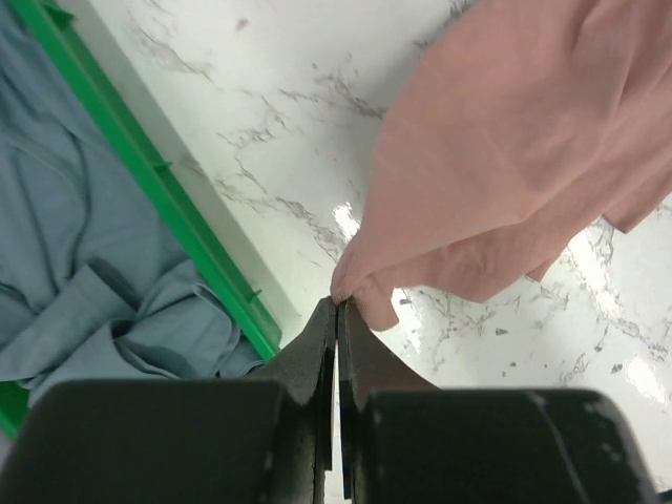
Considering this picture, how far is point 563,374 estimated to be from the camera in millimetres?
354

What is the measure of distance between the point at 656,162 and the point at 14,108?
46.8 cm

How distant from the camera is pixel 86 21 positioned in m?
0.31

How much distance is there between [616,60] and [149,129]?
34.2cm

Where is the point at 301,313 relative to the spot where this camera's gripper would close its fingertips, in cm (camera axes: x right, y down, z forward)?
(-3.3, 3.4, 21.0)

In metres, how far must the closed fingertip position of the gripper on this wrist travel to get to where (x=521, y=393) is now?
0.12

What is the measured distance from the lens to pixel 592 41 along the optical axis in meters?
0.27

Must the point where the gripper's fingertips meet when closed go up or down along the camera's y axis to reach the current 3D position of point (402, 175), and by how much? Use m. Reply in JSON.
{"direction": "up", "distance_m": 0.066}

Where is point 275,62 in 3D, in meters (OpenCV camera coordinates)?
(-0.050, -0.144, 0.308)

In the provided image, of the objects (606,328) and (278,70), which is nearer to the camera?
(278,70)

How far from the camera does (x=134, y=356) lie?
0.31 metres

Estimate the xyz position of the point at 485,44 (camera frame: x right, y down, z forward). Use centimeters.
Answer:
(9.7, -14.1, 27.4)

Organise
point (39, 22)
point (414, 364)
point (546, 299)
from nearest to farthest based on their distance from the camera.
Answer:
point (39, 22) → point (546, 299) → point (414, 364)

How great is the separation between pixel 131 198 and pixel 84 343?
120 mm

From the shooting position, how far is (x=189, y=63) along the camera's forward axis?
1.027 feet

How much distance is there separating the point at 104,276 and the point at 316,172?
20.3 cm

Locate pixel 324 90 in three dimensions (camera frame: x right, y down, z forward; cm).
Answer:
(-1.3, -12.3, 31.0)

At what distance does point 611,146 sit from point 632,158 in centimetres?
1.9

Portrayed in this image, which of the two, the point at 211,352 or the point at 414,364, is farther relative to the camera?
the point at 414,364

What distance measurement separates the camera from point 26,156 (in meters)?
0.33

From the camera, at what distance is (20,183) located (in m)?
0.34

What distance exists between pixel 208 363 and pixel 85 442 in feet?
1.09

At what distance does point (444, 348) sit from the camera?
14.04 inches

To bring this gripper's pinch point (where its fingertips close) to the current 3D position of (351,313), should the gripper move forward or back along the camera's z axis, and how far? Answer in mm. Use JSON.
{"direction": "back", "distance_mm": 24}

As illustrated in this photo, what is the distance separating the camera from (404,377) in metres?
0.08

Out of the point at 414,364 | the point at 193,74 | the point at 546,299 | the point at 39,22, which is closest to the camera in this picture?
the point at 39,22

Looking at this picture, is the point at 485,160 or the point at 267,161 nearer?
the point at 485,160
